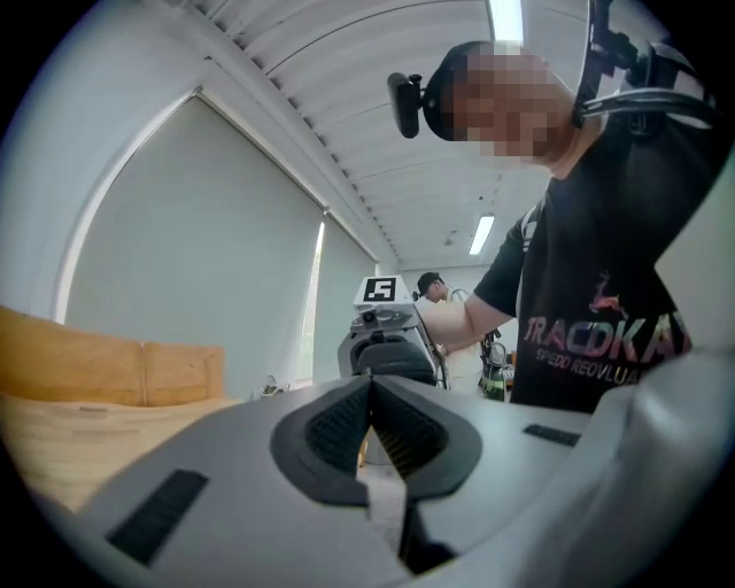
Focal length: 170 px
The depth at the surface at [320, 191] is one hundred seventy-three centimetres.
The surface at [388, 246] appears at a camera distance of three hundred thirty-nine centimetres.
The segment joining the surface at [270, 319] and the surface at [423, 217] has a length of two hundred forty-six centimetres.
The surface at [423, 217] sits two hundred forty-eight centimetres from the camera.
